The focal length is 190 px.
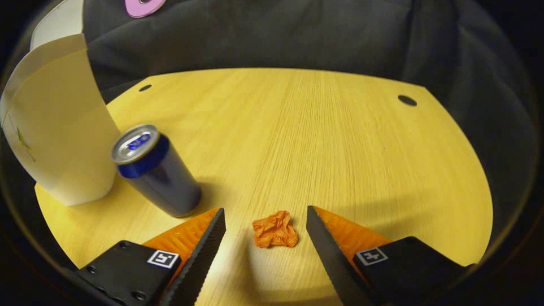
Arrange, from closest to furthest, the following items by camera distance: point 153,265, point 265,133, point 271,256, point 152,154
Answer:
point 153,265 → point 152,154 → point 271,256 → point 265,133

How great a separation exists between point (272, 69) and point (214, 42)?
0.26m

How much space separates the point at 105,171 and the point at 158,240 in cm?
23.4

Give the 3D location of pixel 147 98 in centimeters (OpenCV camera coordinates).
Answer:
(-36.6, -18.5, 44.0)

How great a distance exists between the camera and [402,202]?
0.20 metres

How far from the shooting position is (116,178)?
23.2cm

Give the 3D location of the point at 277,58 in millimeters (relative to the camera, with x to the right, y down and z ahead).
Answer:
(25, -385, 595)

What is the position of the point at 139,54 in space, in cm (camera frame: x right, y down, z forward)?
(-53.8, -46.4, 51.4)

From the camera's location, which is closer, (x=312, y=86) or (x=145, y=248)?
(x=145, y=248)

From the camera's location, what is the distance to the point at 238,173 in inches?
9.61

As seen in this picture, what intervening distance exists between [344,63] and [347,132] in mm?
455

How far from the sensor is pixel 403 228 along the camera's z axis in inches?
6.65

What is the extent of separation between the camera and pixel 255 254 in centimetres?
16.3

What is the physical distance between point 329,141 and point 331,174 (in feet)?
0.24

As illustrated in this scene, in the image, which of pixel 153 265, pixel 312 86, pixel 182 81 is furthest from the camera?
pixel 182 81

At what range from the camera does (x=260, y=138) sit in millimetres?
296

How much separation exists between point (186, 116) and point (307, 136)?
252mm

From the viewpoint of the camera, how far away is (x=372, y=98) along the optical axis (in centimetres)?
40.3

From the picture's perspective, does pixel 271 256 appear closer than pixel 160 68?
Yes

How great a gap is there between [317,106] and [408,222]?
29.8 centimetres

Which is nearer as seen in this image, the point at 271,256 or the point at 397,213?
the point at 271,256

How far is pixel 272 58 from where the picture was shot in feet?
1.96

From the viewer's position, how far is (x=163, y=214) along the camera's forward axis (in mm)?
193
